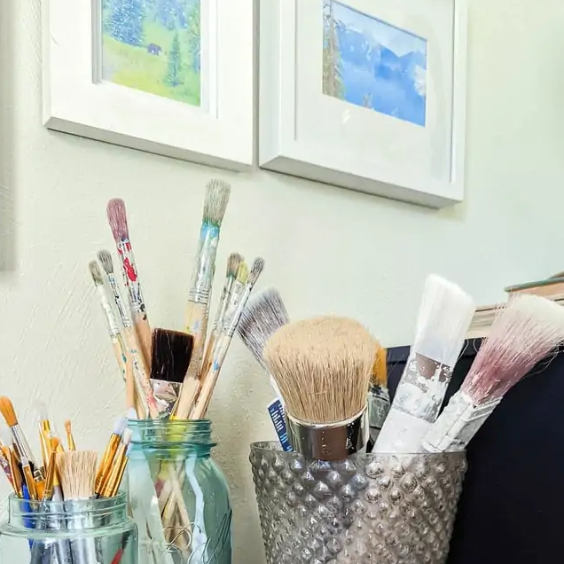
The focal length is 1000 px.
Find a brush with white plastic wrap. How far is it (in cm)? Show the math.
Position in the image: (426, 366)
Opposite edges: (398, 451), (455, 285)
Size in pixels = √((455 - 398)² + (451 - 285)²) = 176 px
Real size ≈ 11.4 cm
Distance = focal length · real size / size in pixels = 1000 · 11.4 / 176 = 64.8 cm
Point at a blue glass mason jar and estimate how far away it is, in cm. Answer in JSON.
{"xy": [181, 544], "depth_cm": 66.4}
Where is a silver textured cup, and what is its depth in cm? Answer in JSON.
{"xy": [356, 556], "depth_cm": 63.2}
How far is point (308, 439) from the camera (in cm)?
62.7
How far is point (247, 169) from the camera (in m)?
0.81
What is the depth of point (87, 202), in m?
0.73
